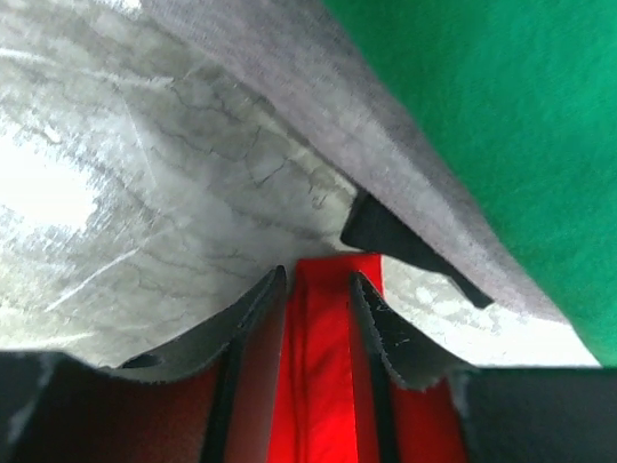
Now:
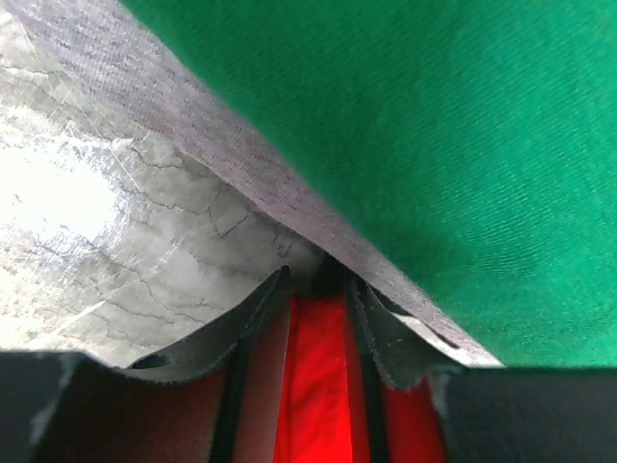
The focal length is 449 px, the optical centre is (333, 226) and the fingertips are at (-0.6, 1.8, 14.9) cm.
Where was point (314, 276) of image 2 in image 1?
[345, 229]
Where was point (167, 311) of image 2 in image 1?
[200, 262]
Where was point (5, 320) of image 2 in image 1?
[37, 266]
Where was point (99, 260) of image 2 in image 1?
[134, 205]
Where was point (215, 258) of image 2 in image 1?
[249, 208]
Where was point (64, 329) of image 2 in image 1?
[96, 278]
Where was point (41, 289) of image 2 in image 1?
[75, 234]
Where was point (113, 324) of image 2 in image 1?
[145, 273]
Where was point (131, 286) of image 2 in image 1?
[165, 234]
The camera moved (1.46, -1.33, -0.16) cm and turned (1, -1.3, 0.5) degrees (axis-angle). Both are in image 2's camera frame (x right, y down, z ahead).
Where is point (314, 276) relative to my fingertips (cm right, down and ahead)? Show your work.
Match in image 1: (345, 229)
Lens distortion: small
With the camera's turn undone = (345, 229) rotated by (-1, 1.3, -0.5) degrees = (355, 237)
Disparity in x = 355 − 314 = 41 px
Pixels from centre = 355 − 333 = 22 px
Depth = (focal length × move right − pixels from centre × move ahead) ÷ disparity = (449 × 1.46 − 22 × (-0.16)) ÷ 41 = (655.54 − (-3.52)) ÷ 41 = 659.06 ÷ 41 = 16.1 cm
Right of the camera = (x − centre x) × depth ÷ focal length = (314 − 333) × 16.1 ÷ 449 = -0.7 cm
Down from the camera = (y − centre y) × depth ÷ focal length = (276 − 226) × 16.1 ÷ 449 = 1.8 cm
Offset = (right, down, depth) − fingertips = (-0.7, 1.8, 16.1) − (-0.6, 1.8, 14.9) = (-0.1, 0.0, 1.2) cm
Would the fingertips close on that exact spot? maybe
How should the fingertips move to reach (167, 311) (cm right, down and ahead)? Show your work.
Match in image 1: (200, 262)
Lens distortion: small
With the camera's turn undone = (200, 262) rotated by (-1, 1.3, -0.5) degrees = (211, 271)
Disparity in x = 211 − 167 = 44 px
Pixels from centre = 211 − 333 = -122 px
Depth = (focal length × move right − pixels from centre × move ahead) ÷ disparity = (449 × 1.46 − (-122) × (-0.16)) ÷ 44 = (655.54 − 19.52) ÷ 44 = 636.02 ÷ 44 = 14.5 cm
Right of the camera = (x − centre x) × depth ÷ focal length = (167 − 333) × 14.5 ÷ 449 = -5.4 cm
Down from the camera = (y − centre y) × depth ÷ focal length = (311 − 226) × 14.5 ÷ 449 = 2.7 cm
Offset = (right, down, depth) − fingertips = (-5.4, 2.7, 14.5) − (-0.6, 1.8, 14.9) = (-4.8, 0.9, -0.4) cm
Would the fingertips close on that exact spot? maybe
